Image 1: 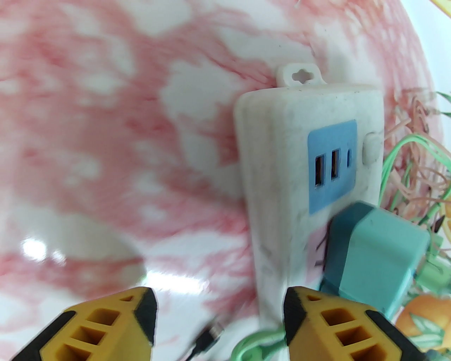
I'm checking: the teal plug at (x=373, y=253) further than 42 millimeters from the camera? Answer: yes
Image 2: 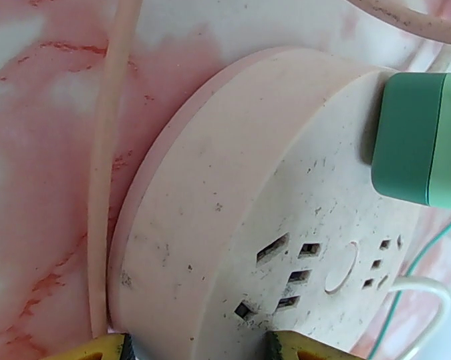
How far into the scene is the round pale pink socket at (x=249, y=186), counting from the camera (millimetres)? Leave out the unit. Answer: 73
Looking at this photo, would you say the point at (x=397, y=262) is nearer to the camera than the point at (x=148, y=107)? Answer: no
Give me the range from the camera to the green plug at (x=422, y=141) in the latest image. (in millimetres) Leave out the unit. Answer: 80
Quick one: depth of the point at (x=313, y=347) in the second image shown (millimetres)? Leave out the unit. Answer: 85
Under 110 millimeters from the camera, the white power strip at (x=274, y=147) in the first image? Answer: yes
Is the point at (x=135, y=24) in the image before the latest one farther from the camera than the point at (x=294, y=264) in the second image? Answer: no
